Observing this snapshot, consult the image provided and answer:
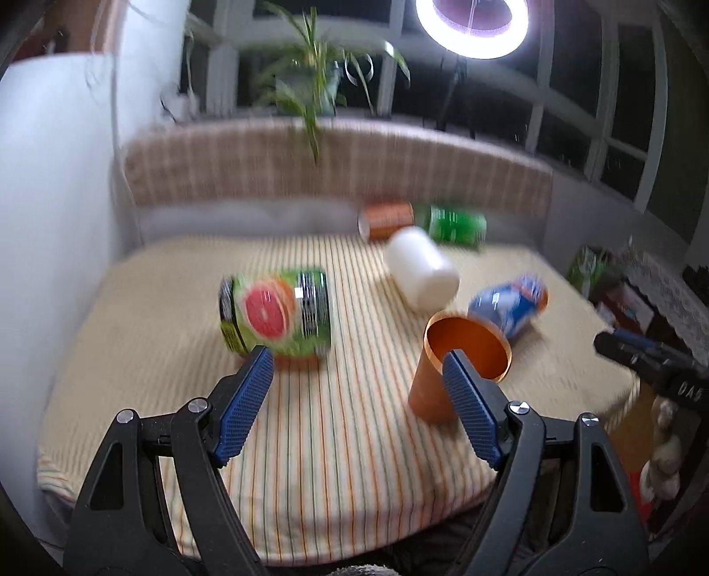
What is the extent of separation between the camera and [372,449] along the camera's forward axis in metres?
0.19

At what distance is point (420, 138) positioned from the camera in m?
0.43

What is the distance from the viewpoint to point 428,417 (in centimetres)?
21.0

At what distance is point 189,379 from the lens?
0.21 metres

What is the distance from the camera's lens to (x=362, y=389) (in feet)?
0.79

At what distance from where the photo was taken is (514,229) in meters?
0.57

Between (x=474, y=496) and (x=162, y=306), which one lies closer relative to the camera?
(x=474, y=496)

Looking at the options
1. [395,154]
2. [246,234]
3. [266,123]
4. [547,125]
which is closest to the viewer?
[266,123]

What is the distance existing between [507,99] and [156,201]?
1.57 meters

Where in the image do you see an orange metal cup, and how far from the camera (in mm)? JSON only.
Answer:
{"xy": [431, 387], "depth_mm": 185}

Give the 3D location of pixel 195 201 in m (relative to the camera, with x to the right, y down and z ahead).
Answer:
(-0.293, -0.143, 0.422)

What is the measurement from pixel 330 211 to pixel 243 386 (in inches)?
17.19

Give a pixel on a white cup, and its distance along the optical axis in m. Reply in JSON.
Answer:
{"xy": [420, 273], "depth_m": 0.304}

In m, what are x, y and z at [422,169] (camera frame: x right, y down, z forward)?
(0.122, -0.203, 0.460)

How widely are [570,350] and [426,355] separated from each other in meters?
0.29

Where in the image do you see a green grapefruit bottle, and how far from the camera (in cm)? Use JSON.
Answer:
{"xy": [276, 312], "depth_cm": 21.3}

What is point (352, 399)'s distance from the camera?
230mm

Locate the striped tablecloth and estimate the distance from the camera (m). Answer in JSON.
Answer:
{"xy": [336, 425], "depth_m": 0.207}

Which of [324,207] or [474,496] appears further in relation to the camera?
[324,207]

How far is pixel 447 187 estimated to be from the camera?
19.29 inches

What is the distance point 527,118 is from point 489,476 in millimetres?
1669
